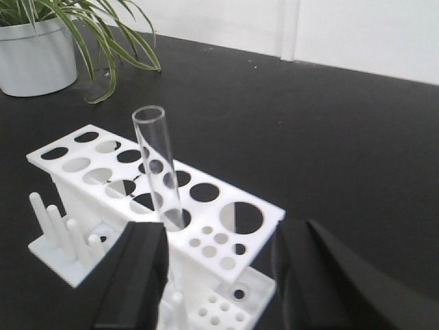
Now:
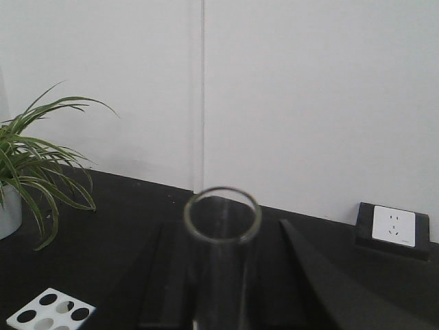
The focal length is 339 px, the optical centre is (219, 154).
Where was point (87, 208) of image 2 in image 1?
[151, 68]
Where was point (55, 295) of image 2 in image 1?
[96, 133]
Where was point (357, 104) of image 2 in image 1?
out of view
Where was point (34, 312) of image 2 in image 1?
[66, 149]
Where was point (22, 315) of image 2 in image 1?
[49, 152]
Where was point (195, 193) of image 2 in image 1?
[282, 59]
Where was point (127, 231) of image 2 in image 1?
[197, 93]
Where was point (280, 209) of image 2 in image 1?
[404, 80]
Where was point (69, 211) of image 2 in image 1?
[130, 70]
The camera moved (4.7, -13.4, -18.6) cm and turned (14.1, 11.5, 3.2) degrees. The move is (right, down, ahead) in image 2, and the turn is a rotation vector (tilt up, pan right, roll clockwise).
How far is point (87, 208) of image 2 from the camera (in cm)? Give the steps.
Same point in image 1: (151, 68)
Lens distortion: small
With the camera's turn undone = (151, 68) rotated by (-14.1, -11.5, -3.2) degrees = (77, 157)
Shift in y = 157 - 208 = -51 px
Pixels from centre = 157 - 154 = 3 px
Depth = (focal length * move down - pixels from centre * move ahead) / shift = (339 * (-13.4) - 3 * (-18.6)) / (-51) = (-4542.6 - (-55.8)) / (-51) = -4486.8 / (-51) = 88.0 cm
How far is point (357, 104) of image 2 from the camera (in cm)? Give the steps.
Same point in image 1: out of view, so can't triangulate
Estimated depth ~ 76.6 cm
